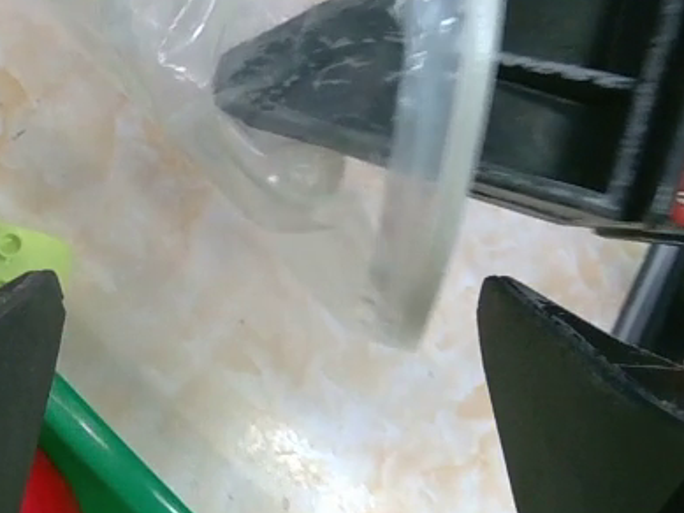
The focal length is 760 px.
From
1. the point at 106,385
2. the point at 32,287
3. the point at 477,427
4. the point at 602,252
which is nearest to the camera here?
the point at 32,287

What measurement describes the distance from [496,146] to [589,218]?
0.073 feet

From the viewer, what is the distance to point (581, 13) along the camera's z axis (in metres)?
0.152

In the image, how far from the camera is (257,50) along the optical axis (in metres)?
0.142

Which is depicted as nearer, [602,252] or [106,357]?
[106,357]

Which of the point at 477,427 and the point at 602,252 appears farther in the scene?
the point at 602,252

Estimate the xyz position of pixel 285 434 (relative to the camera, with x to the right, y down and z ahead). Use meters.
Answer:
(-0.022, 0.068, 0.296)

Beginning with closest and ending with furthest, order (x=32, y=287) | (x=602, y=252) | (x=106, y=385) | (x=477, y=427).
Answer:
(x=32, y=287) < (x=106, y=385) < (x=477, y=427) < (x=602, y=252)

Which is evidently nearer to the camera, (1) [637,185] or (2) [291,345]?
(1) [637,185]

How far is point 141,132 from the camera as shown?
0.297m

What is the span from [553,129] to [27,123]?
0.203 m

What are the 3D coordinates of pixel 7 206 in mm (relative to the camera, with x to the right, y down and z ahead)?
(-122, -18, 264)

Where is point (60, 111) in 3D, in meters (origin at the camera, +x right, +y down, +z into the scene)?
(-0.109, -0.056, 0.282)

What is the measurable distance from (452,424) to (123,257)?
156mm

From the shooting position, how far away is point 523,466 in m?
0.128

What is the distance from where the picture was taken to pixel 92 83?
292 mm

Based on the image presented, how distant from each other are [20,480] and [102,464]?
0.080 m

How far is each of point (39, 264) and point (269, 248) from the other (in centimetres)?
9.6

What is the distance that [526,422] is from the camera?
12.6 cm

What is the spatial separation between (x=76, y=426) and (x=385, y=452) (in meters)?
0.148

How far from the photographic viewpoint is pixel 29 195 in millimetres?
269

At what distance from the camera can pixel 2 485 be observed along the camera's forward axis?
0.379 feet

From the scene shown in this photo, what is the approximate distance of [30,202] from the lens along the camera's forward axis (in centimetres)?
26.8
